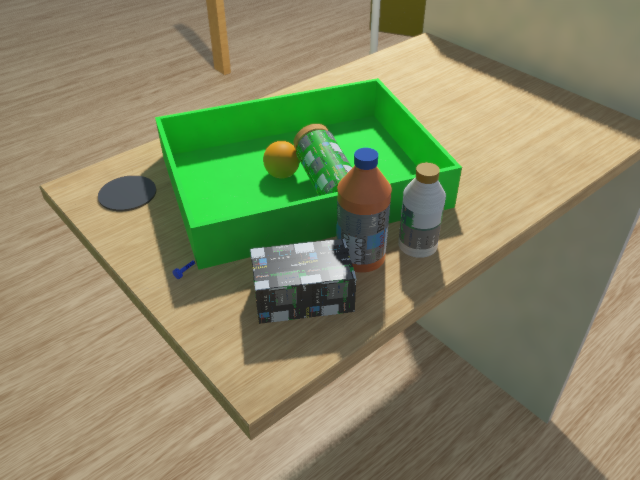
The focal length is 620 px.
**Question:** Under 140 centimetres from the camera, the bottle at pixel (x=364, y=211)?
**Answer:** yes

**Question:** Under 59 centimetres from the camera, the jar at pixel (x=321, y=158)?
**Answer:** no

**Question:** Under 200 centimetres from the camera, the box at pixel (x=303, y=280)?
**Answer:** yes

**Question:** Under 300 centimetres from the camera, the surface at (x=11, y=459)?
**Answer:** yes

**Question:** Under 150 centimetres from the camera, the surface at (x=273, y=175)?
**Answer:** yes

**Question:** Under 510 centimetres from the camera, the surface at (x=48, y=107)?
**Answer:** yes

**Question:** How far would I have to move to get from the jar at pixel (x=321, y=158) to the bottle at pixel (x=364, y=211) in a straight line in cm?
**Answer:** ~16.7 centimetres

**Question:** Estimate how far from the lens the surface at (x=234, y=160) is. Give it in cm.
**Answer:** Somewhere near 104.9 centimetres.

